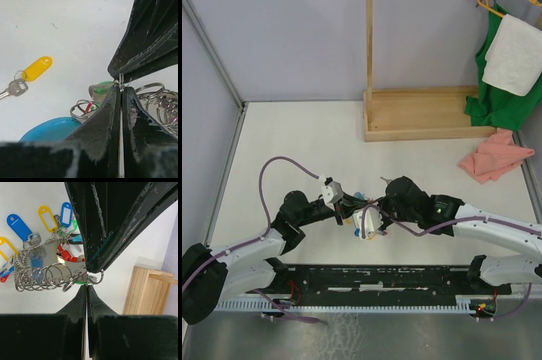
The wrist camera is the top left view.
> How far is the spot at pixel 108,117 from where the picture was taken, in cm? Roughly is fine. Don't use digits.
Ten centimetres
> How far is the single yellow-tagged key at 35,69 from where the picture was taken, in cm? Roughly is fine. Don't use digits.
Thirty-eight centimetres
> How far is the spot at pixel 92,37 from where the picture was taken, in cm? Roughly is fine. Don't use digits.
Forty-one centimetres
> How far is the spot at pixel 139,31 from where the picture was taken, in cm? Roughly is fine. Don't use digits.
Fifteen centimetres
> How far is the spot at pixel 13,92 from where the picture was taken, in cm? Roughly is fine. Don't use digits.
Thirty-six centimetres
